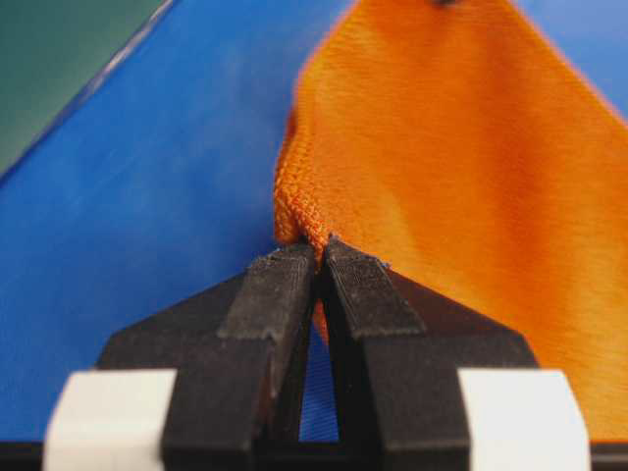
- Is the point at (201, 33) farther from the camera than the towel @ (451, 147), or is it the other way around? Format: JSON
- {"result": "point at (201, 33)"}
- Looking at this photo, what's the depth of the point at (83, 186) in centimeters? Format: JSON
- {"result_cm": 25.5}
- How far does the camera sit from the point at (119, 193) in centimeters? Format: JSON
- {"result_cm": 25.4}
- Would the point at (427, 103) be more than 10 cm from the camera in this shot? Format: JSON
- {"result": true}
